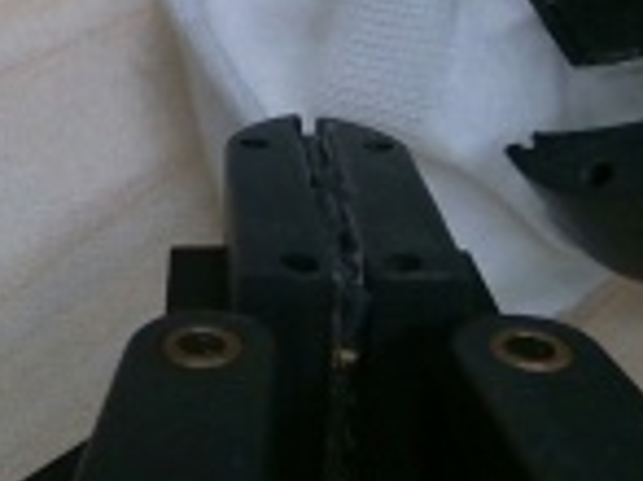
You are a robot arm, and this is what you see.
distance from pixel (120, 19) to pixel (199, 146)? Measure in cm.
2.3 cm
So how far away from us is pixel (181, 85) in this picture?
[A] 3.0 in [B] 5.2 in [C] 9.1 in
B
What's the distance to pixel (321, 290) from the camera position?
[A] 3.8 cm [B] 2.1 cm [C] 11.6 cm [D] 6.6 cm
D
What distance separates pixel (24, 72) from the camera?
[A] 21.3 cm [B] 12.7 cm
B
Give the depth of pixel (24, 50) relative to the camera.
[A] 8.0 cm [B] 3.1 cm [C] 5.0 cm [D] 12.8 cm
D
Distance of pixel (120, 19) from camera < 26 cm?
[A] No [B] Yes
B
